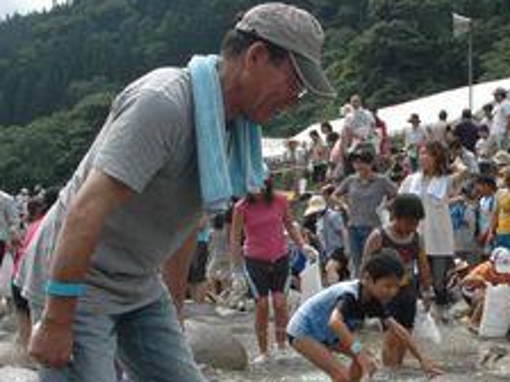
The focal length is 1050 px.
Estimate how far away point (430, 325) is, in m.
8.492
